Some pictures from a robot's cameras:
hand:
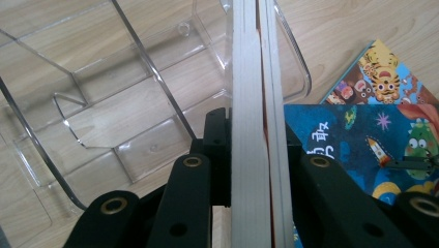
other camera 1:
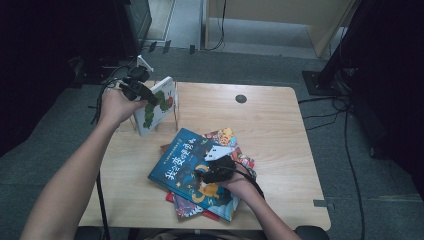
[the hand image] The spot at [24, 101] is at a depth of 10 inches.
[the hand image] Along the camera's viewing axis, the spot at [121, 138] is 10 inches out.
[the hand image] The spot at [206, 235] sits 2 inches from the camera.
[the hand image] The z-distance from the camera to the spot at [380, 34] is 13 inches.
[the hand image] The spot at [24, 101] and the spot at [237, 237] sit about 11 inches from each other.
